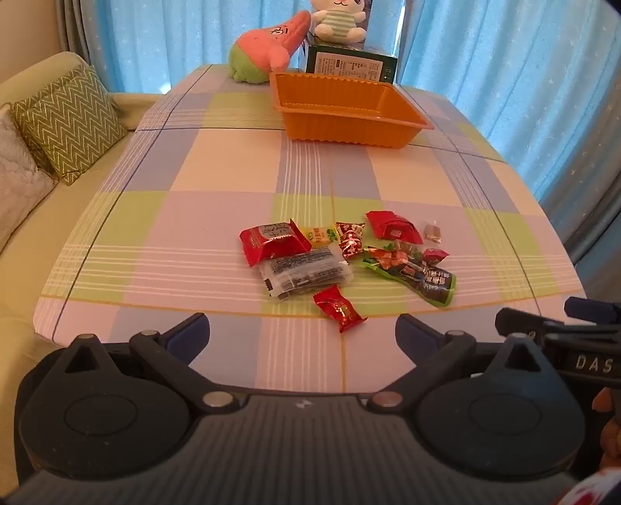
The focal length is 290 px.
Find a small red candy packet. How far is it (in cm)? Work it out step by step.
Position in the image: (274, 241)
Edge pixels: (271, 224), (279, 257)
Size in pixels = sqrt((279 - 271)^2 + (257 - 224)^2) = 34 px
Actual size ≈ 3.5 cm
Distance = focal length * actual size / size in pixels = 290 * 3.5 / 34 = 29.9 cm
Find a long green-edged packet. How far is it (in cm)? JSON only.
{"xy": [434, 284], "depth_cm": 28.6}
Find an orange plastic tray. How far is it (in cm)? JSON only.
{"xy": [361, 120], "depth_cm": 41.1}
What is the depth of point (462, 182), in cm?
45.1
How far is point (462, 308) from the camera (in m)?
0.288
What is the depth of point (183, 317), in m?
0.251
